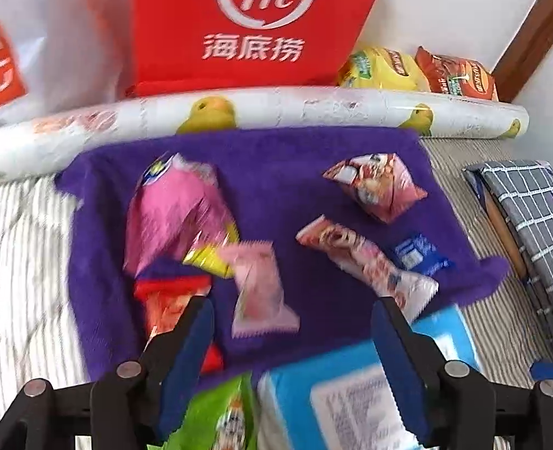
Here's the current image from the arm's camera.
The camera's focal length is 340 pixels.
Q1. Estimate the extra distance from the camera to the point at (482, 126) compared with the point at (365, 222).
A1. 9.9 centimeters.

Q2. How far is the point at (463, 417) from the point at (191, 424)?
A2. 15.4 centimeters.

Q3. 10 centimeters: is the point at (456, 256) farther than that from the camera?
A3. Yes.

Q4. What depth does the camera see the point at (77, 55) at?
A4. 22.6 centimeters.

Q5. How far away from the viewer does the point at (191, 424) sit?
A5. 16.2 centimeters.

